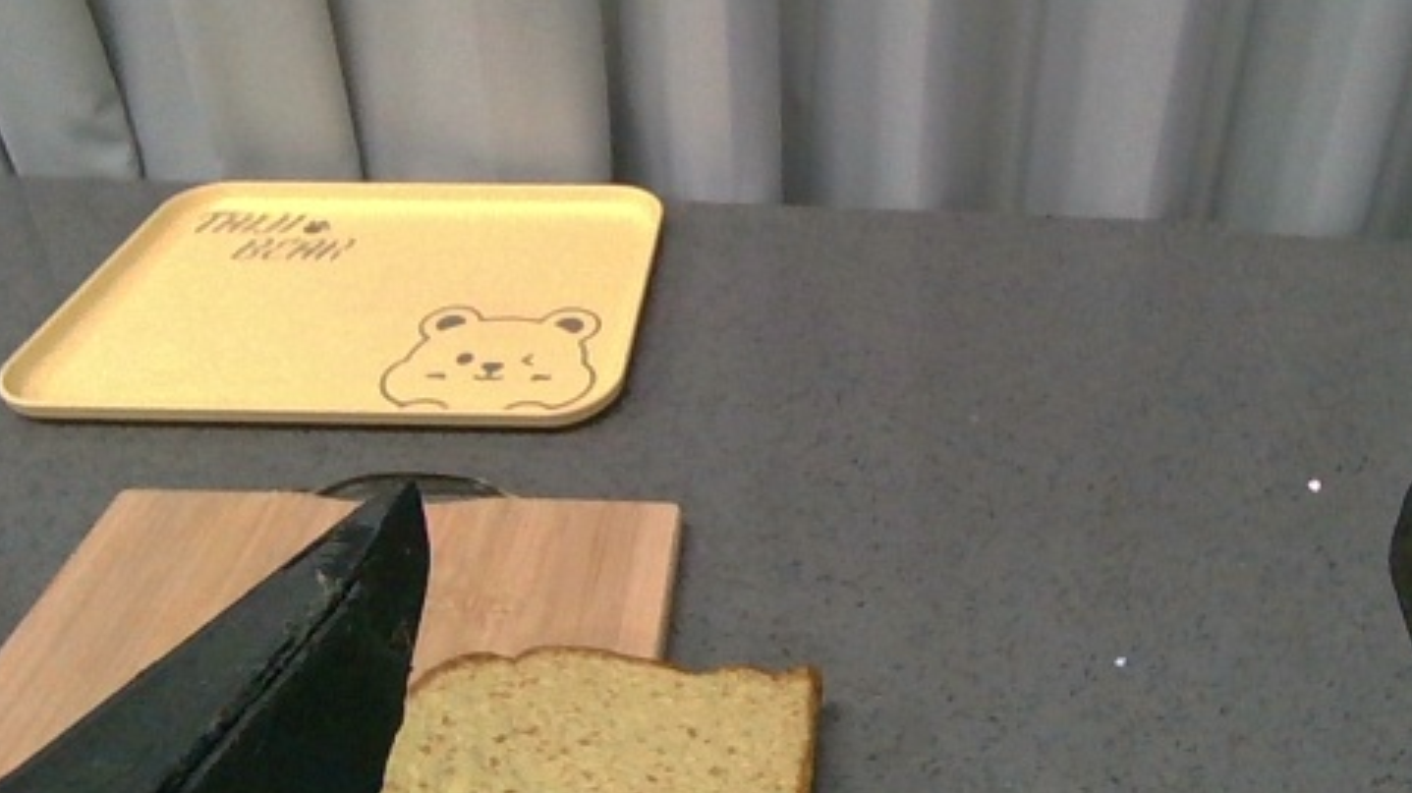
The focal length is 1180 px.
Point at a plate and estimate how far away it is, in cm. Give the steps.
Position in the image: (305, 305)
Edges: (70, 298), (639, 308)
Apparent size = √((639 − 70)² + (308 − 298)²) = 569 px
Physical size ≈ 31.2 cm
Depth = focal length × physical size ÷ apparent size = 1180 × 31.2 ÷ 569 = 64.7 cm
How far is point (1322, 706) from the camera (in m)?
0.418
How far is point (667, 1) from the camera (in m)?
0.712
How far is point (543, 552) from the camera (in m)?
0.467
